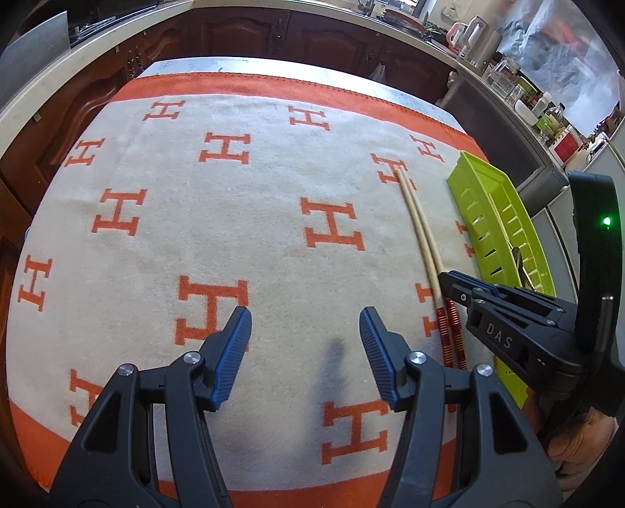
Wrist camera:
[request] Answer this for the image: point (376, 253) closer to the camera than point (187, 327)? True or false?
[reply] False.
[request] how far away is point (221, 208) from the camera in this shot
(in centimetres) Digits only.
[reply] 16.9
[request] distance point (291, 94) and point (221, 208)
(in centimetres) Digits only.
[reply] 20.5
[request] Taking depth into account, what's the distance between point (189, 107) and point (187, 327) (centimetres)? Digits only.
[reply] 23.7
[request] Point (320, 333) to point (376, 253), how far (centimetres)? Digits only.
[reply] 7.7
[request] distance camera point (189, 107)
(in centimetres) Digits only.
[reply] 22.0
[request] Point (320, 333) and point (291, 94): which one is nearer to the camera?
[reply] point (320, 333)
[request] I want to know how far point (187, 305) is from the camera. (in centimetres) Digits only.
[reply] 13.2
